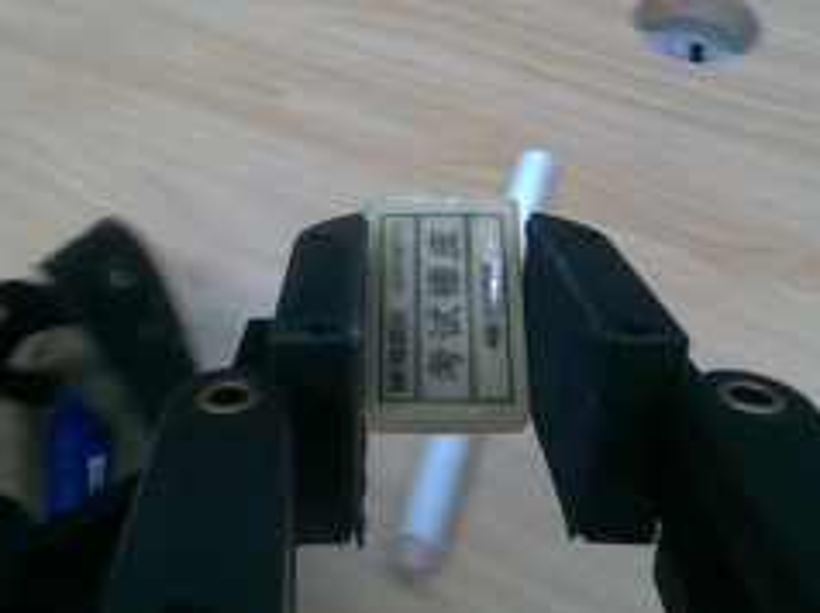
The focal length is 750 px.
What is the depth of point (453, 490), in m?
0.203
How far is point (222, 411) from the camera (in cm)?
6.9
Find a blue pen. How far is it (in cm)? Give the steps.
Position in the image: (74, 428)
Edges: (49, 451), (105, 451)
Apparent span = 105 - 49 = 56 px
Actual span: about 1.6 cm
Distance = focal length * actual span / apparent span = 750 * 1.6 / 56 = 21.4 cm
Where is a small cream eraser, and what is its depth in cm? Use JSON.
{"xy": [446, 380], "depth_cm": 9.4}
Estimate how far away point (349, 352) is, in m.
0.075
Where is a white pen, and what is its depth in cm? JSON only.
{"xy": [428, 507], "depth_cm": 19.8}
